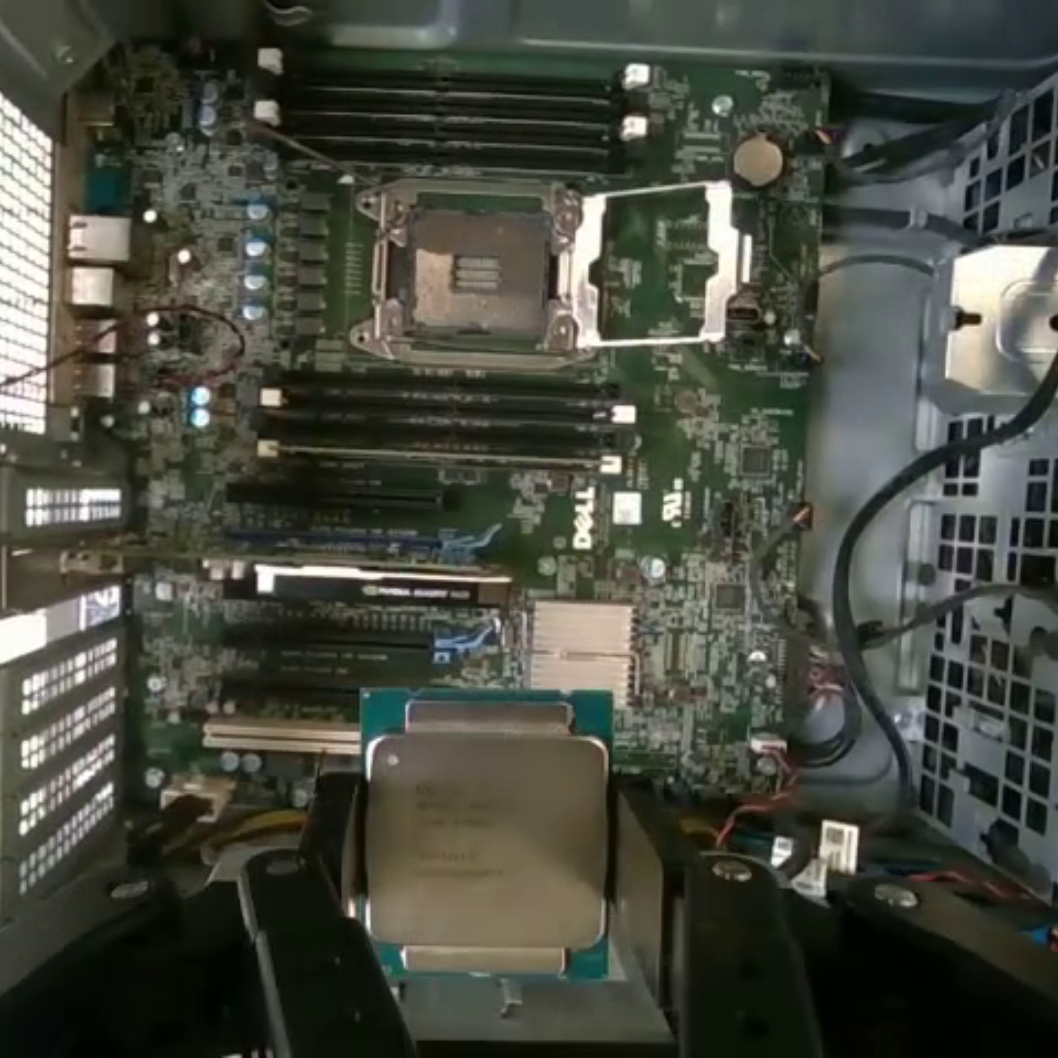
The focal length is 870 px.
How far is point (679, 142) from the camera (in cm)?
36.2
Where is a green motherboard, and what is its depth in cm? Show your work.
Position in the image: (492, 452)
Edge pixels: (117, 424), (804, 438)
Size in pixels = √((804 - 117)² + (438 - 424)²) = 687 px
Actual size ≈ 29.1 cm
Depth = focal length · actual size / size in pixels = 870 · 29.1 / 687 = 36.9 cm
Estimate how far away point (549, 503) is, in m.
0.371
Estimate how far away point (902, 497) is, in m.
0.385
